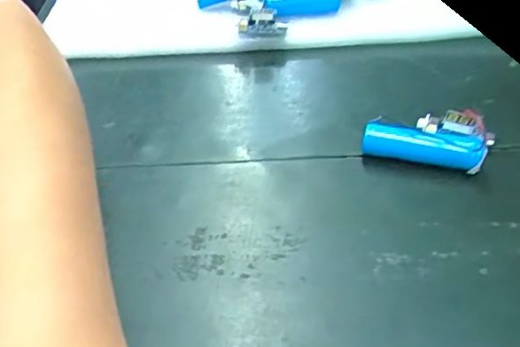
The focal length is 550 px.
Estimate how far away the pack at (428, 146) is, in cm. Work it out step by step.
Endpoints: (367, 122), (491, 146)
Physical size ≈ 5.8 cm
Size in the image = √((491 - 367)² + (146 - 122)²) = 126 px
Depth = focal length · physical size / size in the image = 550 · 5.8 / 126 = 25.3 cm
